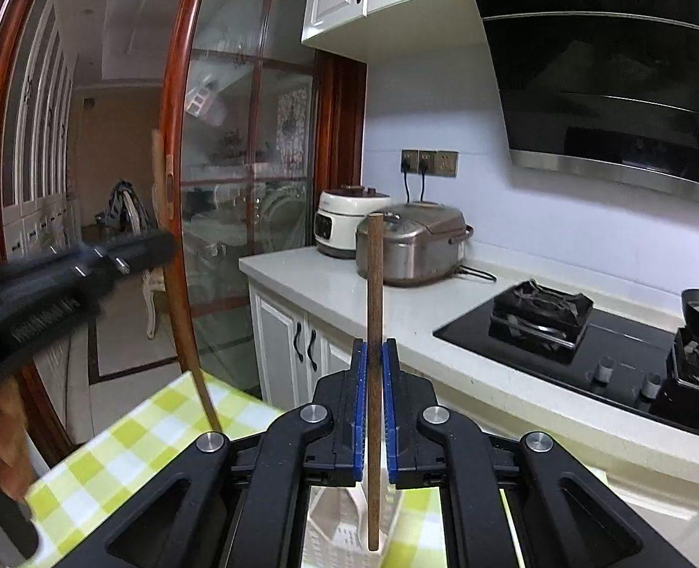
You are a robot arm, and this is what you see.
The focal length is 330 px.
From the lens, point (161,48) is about 9.9 feet away.
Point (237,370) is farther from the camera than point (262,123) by 0.9 feet.
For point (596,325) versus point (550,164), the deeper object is point (550,164).
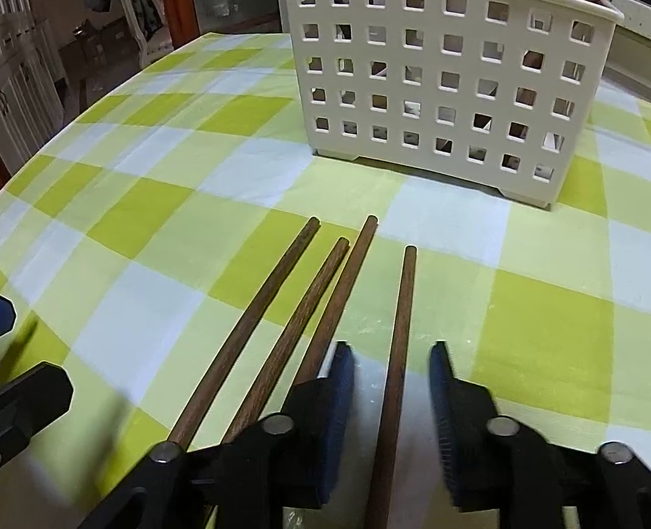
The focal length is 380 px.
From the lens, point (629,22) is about 0.8 feet away.
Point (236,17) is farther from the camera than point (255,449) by 3.2 feet.
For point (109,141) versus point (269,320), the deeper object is point (109,141).
